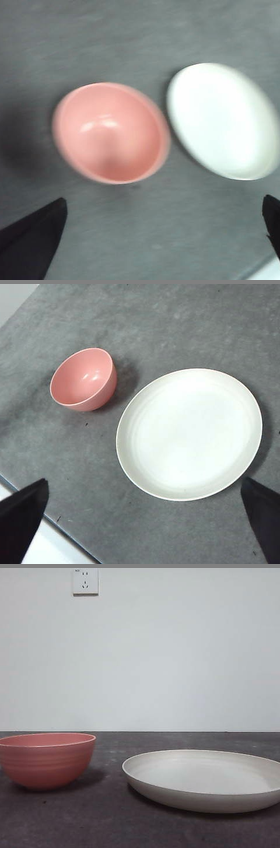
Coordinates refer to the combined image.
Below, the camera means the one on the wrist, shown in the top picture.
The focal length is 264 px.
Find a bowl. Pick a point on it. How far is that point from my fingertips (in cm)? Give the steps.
Where the fingertips would meet: pixel (167, 204), depth ≈ 12.3 cm
Bowl: pixel (110, 133), depth ≈ 33.5 cm
Ahead = object depth − fingertip depth = 33.5 − 12.3 = 21.2 cm
Right of the fingertips ≈ -7.1 cm
Down from the fingertips ≈ -3.9 cm
Distance = √(ahead² + right² + down²) = √(21.2² + (-7.1)² + (-3.9)²) = 22.7 cm
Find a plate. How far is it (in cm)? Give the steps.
Position in the image: (226, 119)
Edge pixels: (185, 68), (266, 176)
Apparent size = √((266 − 185)² + (176 − 68)²) = 135 px
True size ≈ 21.0 cm
Distance from the camera = focal length × true size ÷ apparent size = 264 × 21.0 ÷ 135 = 41.1 cm
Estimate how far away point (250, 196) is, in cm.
40.2
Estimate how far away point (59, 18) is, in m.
0.39
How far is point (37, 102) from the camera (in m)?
0.33
